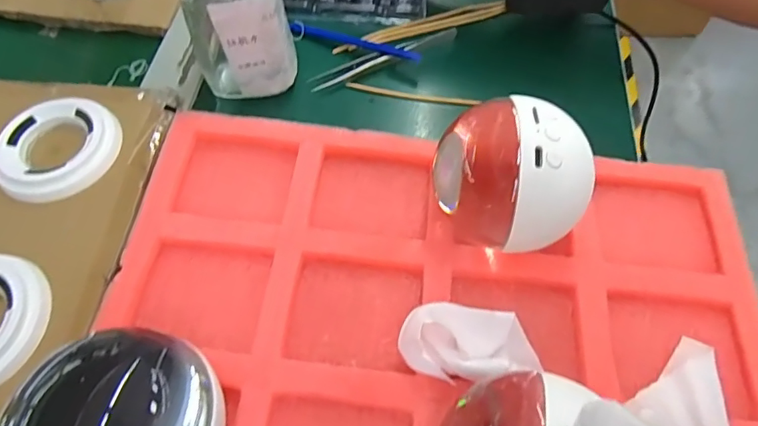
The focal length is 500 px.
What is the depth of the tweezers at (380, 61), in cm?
36.4
